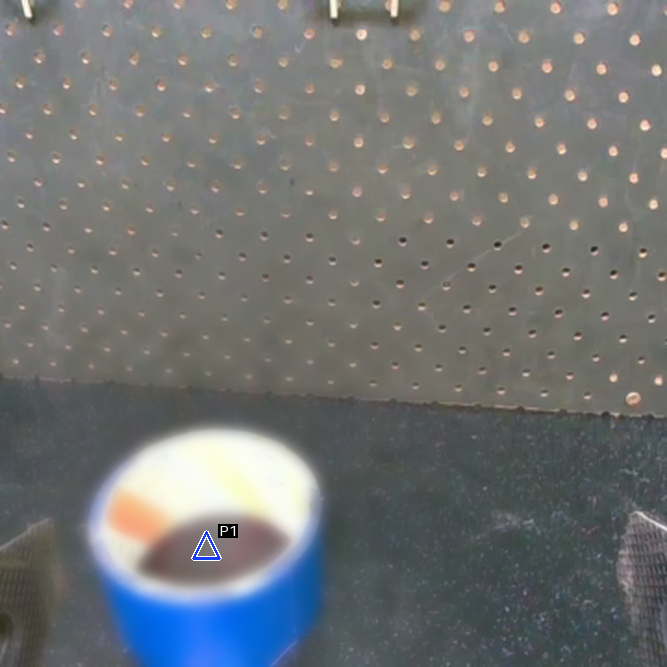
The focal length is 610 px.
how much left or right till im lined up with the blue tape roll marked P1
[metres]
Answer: 0.066 metres left.
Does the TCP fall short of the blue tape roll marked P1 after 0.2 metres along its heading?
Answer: Nope.
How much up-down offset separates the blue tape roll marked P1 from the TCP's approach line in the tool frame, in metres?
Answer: Looks like 0.146 metres down.
